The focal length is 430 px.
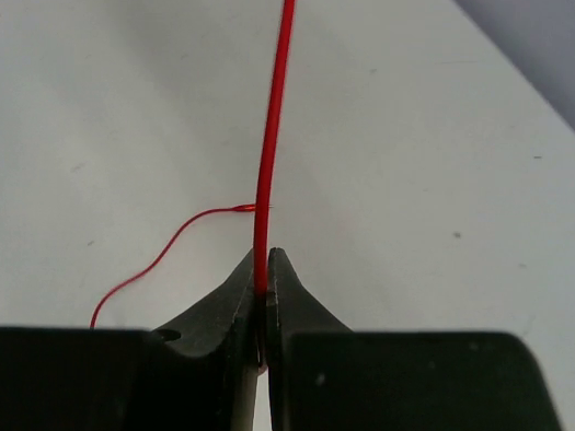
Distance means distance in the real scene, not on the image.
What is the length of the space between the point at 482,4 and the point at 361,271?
37.6 cm

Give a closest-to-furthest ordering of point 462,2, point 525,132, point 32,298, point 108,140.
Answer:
point 32,298 < point 108,140 < point 525,132 < point 462,2

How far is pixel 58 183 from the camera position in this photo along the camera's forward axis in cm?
39.3

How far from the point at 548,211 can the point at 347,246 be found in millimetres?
234

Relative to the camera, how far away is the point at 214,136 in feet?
1.42

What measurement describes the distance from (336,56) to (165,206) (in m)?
0.26

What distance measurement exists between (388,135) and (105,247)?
0.31m

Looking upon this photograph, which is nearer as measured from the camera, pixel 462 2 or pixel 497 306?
pixel 497 306

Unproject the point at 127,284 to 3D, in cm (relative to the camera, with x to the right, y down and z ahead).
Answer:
(-13.9, 6.0, 37.2)

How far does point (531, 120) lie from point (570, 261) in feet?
0.56

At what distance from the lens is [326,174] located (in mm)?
439

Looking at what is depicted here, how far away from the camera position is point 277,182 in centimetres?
42.7

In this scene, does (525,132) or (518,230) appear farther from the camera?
(525,132)

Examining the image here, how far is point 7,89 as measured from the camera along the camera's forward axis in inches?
16.41

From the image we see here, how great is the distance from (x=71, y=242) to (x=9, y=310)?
72 millimetres

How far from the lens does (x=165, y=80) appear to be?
1.469 feet

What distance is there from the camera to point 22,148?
399 mm

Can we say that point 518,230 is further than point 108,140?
Yes

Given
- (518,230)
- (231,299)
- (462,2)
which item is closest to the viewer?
(231,299)

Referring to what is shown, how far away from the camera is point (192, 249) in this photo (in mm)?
391

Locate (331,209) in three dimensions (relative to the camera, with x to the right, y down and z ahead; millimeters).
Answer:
(43, -6, 426)

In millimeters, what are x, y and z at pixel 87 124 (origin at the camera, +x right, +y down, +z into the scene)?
(-197, -90, 417)

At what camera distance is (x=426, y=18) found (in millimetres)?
537
